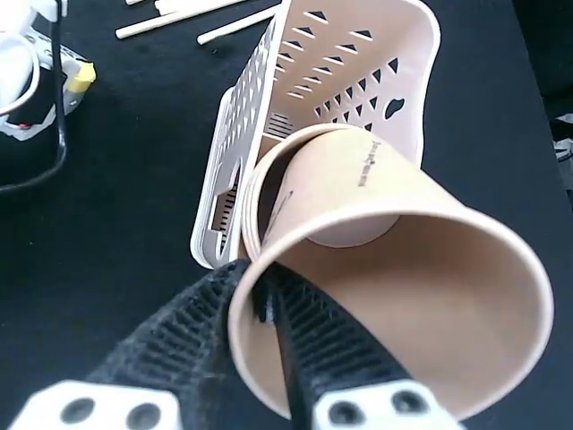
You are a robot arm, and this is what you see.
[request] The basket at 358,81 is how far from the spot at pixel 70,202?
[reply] 20.8 centimetres.
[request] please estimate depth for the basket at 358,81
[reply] 23.7 centimetres.
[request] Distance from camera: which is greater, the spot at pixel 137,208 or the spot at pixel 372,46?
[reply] The spot at pixel 137,208.
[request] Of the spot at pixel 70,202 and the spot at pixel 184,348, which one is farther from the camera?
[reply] The spot at pixel 70,202.
